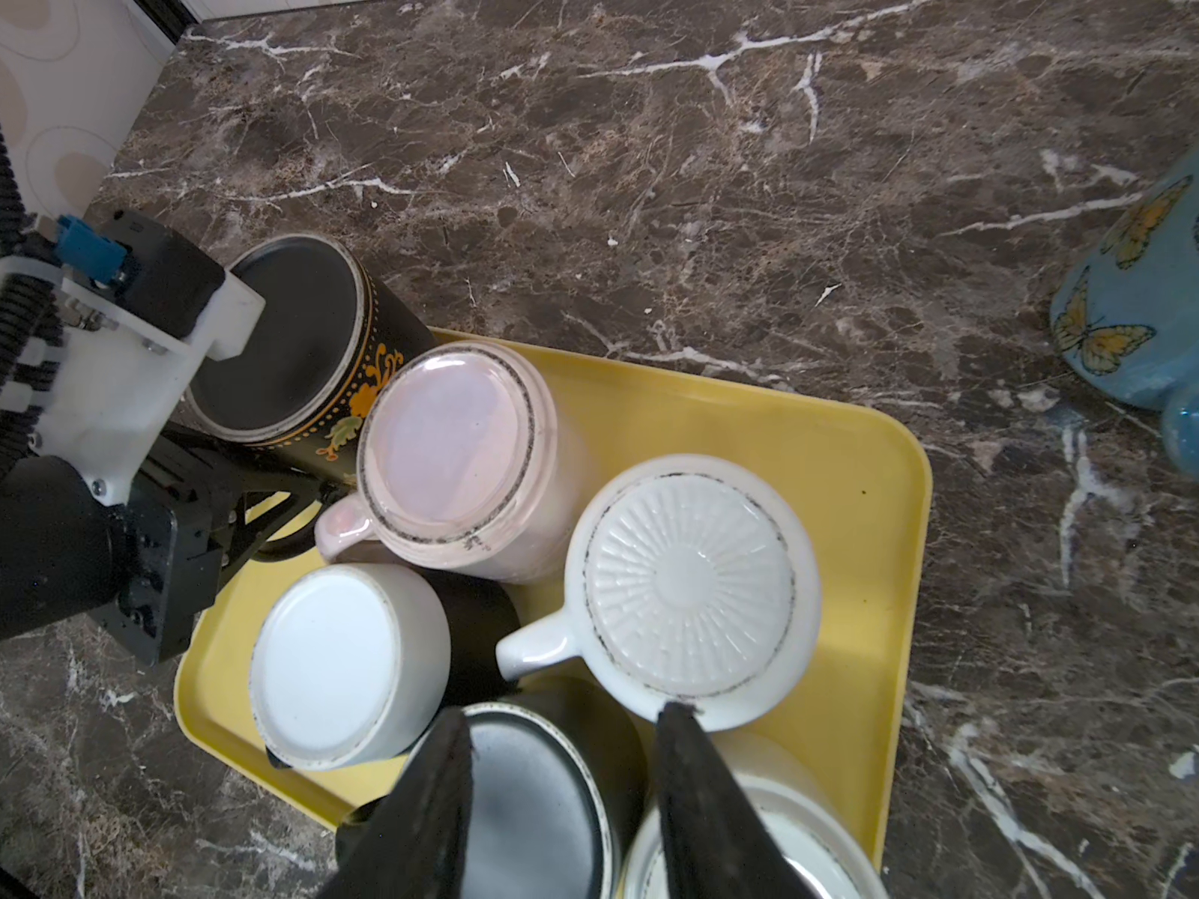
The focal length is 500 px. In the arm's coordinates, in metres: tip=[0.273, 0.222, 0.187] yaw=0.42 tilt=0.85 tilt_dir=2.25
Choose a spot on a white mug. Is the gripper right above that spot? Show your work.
White mug: pixel (687, 619)
Spot straight below the gripper: (629, 690)
Offset right in the picture ≈ 0.021 m
Offset up in the picture ≈ 0.021 m
Picture right, in the arm's axes = (cos(yaw), sin(yaw)) = (cos(0.42), sin(0.42)) = (0.913, 0.408)
Picture up, in the arm's axes = (-sin(yaw), cos(yaw)) = (-0.408, 0.913)
Move = offset right × picture right + offset up × picture up = 0.021 × (0.913, 0.408) + 0.021 × (-0.408, 0.913) = (0.011, 0.028) m
Target = tip + move = (0.273, 0.222) + (0.011, 0.028) = (0.284, 0.250) m
Length of the move = √(0.011² + 0.028²) = 0.030 m
Lined up (within 0.02 m)? 0.030 ≥ 0.02, so no
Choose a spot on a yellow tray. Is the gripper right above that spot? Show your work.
Yellow tray: pixel (842, 460)
Spot straight below the gripper: (629, 690)
Offset right in the picture ≈ 0.102 m
Offset up in the picture ≈ 0.096 m
Picture right, in the arm's axes = (cos(yaw), sin(yaw)) = (cos(0.42), sin(0.42)) = (0.913, 0.408)
Picture up, in the arm's axes = (-sin(yaw), cos(yaw)) = (-0.408, 0.913)
Move = offset right × picture right + offset up × picture up = 0.102 × (0.913, 0.408) + 0.096 × (-0.408, 0.913) = (0.054, 0.129) m
Target = tip + move = (0.273, 0.222) + (0.054, 0.129) = (0.327, 0.351) m
Length of the move = √(0.054² + 0.129²) = 0.140 m
Lined up (within 0.02 m)? 0.140 ≥ 0.02, so no
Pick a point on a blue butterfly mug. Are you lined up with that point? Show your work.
Blue butterfly mug: pixel (1142, 329)
Spot straight below the gripper: (629, 690)
Offset right in the picture ≈ 0.209 m
Offset up in the picture ≈ 0.126 m
Picture right, in the arm's axes = (cos(yaw), sin(yaw)) = (cos(0.42), sin(0.42)) = (0.913, 0.408)
Picture up, in the arm's axes = (-sin(yaw), cos(yaw)) = (-0.408, 0.913)
Move = offset right × picture right + offset up × picture up = 0.209 × (0.913, 0.408) + 0.126 × (-0.408, 0.913) = (0.139, 0.200) m
Target = tip + move = (0.273, 0.222) + (0.139, 0.200) = (0.412, 0.422) m
Length of the move = √(0.139² + 0.200²) = 0.244 m
Lined up (within 0.02 m)? 0.244 ≥ 0.02, so no
